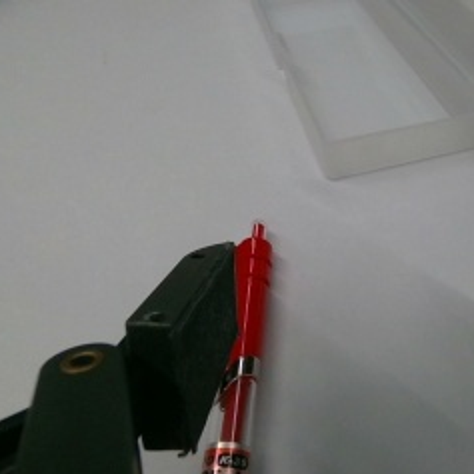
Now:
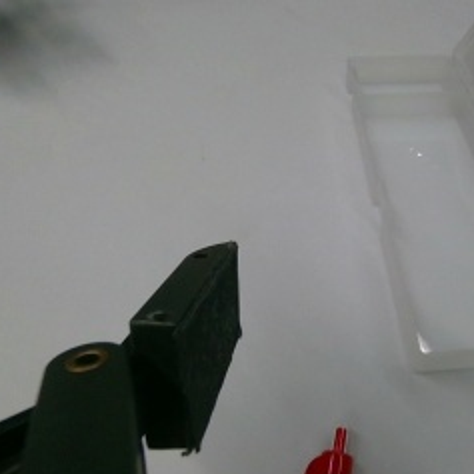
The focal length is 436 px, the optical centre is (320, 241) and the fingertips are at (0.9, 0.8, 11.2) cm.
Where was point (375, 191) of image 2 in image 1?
[281, 60]
